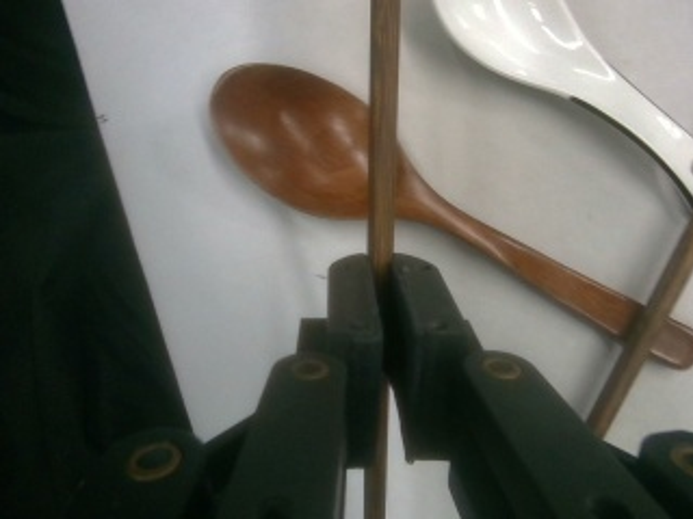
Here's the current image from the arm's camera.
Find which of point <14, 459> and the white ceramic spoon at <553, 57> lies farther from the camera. That would be point <14, 459>.
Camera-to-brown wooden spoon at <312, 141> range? 144 mm or so.
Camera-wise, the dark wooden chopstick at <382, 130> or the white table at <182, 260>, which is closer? That's the dark wooden chopstick.
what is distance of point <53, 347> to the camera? Roughly 184 mm from the viewpoint.
